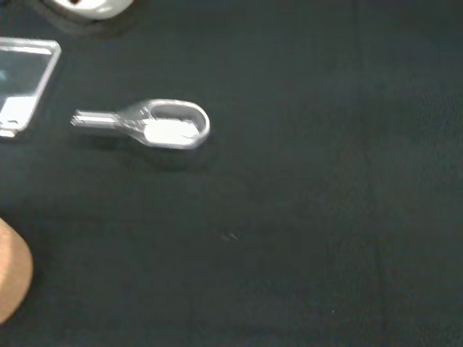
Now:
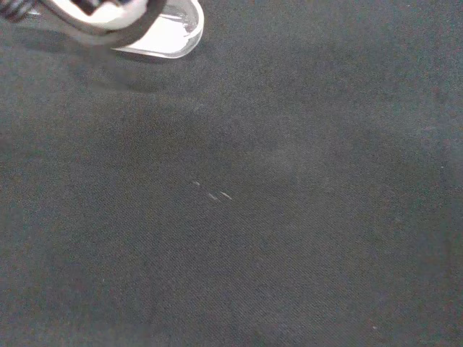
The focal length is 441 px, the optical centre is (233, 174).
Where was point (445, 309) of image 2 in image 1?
[377, 298]
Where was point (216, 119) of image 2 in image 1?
[222, 187]
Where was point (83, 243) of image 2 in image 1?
[145, 274]
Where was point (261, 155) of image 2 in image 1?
[254, 208]
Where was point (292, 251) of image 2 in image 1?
[279, 269]
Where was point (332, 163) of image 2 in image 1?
[300, 210]
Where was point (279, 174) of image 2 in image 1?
[266, 220]
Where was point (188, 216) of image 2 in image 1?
[210, 251]
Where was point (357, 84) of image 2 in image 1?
[312, 157]
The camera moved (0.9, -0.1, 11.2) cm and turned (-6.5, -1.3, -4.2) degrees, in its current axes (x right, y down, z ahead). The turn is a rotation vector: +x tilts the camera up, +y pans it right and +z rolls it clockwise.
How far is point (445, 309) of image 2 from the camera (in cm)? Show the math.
Match in image 1: (377, 298)
Lens distortion: small
Without the rotation = (377, 298) rotated by (6.5, 1.3, 4.2) degrees = (377, 256)
Parallax in x = 377 - 445 = -68 px
Pixels from centre = 377 - 233 = 144 px
Depth = (focal length * move right - pixels from centre * move ahead) / parallax = (441 * 0.9 - 144 * 11.2) / (-68) = (396.9 - 1612.8) / (-68) = -1215.9 / (-68) = 17.9 cm
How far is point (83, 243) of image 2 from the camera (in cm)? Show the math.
Match in image 1: (145, 274)
Lens distortion: small
Without the rotation = (145, 274) rotated by (6.5, 1.3, 4.2) degrees = (152, 216)
Parallax in x = 152 - 83 = 69 px
Pixels from centre = 152 - 233 = -81 px
Depth = (focal length * move right - pixels from centre * move ahead) / parallax = (441 * 0.9 - (-81) * 11.2) / 69 = (396.9 - (-907.2)) / 69 = 1304.1 / 69 = 18.9 cm
